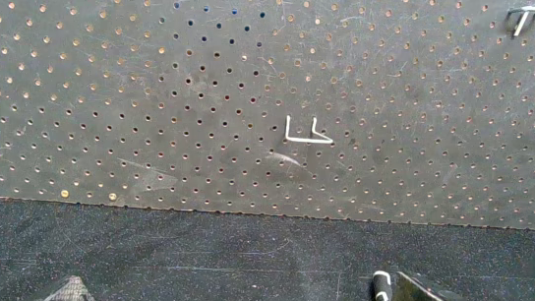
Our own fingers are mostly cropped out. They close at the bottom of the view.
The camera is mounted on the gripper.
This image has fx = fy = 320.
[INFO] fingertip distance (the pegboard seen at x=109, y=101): 27 centimeters.
